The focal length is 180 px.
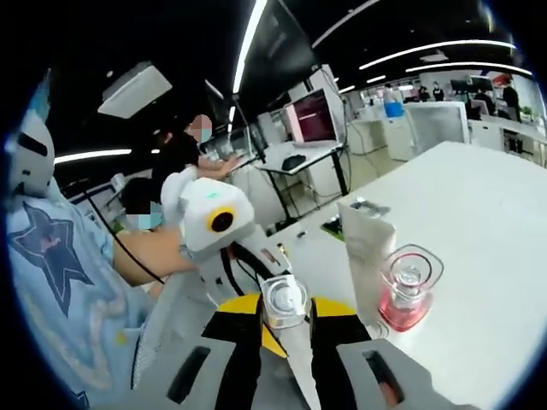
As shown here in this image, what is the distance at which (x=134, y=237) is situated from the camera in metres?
0.215

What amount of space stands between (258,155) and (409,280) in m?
1.465

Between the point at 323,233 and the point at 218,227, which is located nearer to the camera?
the point at 218,227

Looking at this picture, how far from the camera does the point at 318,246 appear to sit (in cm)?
40.3

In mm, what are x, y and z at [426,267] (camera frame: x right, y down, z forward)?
(86, 33, 82)

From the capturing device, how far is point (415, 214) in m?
0.346

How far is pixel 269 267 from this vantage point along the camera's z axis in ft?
0.625

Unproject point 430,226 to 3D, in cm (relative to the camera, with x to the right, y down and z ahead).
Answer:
(31.0, 2.8, 29.3)

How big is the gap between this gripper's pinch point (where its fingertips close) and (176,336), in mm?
186

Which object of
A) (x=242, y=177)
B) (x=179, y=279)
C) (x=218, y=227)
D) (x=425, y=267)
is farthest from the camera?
(x=242, y=177)

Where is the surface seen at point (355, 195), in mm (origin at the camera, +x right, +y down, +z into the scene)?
(226, -59, 541)

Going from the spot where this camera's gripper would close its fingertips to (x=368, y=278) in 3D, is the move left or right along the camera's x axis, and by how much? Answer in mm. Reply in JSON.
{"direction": "right", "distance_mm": 60}

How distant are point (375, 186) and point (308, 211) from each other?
1541mm

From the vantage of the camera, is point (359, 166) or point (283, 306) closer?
point (283, 306)

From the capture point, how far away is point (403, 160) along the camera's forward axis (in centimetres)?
238.3

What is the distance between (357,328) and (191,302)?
24.9cm

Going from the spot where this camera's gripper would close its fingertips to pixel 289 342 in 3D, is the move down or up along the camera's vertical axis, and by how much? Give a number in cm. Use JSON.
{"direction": "down", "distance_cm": 13.7}

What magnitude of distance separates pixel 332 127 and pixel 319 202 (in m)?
1.544

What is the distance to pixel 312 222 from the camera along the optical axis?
50.2 cm

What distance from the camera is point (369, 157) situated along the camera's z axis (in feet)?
10.104

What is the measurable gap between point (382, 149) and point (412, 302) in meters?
3.957

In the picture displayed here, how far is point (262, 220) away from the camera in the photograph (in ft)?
6.357

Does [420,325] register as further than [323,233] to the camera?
No

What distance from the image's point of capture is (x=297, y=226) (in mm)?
512

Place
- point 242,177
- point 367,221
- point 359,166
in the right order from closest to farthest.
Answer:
point 367,221
point 242,177
point 359,166

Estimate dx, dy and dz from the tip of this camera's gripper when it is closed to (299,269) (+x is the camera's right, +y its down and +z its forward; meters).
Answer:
(0.019, 0.059, 0.231)

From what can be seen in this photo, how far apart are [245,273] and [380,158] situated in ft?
10.741
